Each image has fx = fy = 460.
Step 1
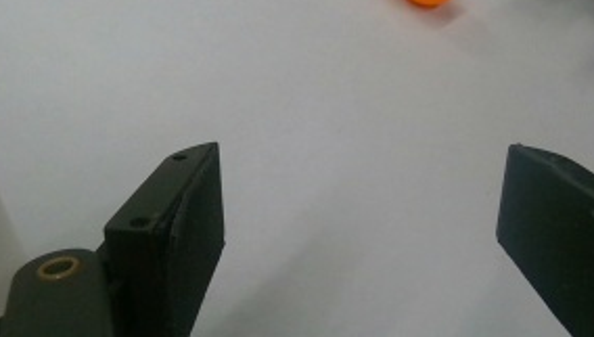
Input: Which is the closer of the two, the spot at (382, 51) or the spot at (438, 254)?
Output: spot at (438, 254)
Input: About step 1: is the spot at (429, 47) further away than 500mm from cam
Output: no
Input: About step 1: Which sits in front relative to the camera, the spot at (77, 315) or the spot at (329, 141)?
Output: spot at (77, 315)
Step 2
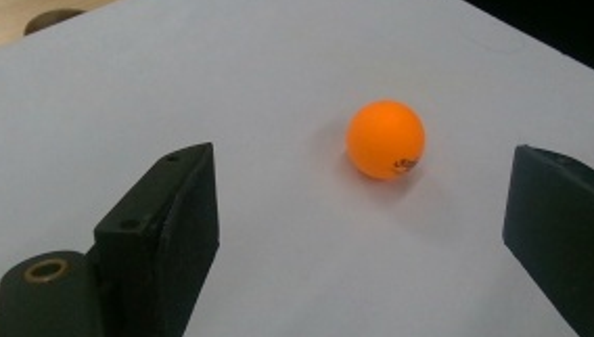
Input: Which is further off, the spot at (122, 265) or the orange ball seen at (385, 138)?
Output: orange ball seen at (385, 138)
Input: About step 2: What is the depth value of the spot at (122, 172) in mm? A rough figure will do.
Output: 222
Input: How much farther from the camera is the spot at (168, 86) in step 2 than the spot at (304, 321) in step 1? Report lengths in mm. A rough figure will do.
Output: 122
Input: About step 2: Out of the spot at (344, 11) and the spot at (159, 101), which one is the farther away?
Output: spot at (344, 11)
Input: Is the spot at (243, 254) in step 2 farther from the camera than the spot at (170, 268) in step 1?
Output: yes
